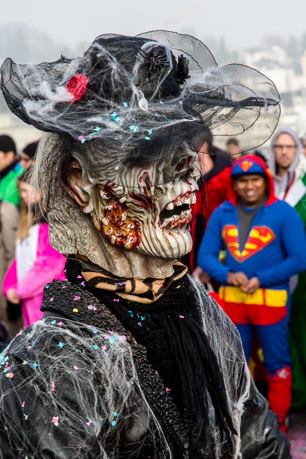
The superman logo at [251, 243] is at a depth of 2.96 metres.
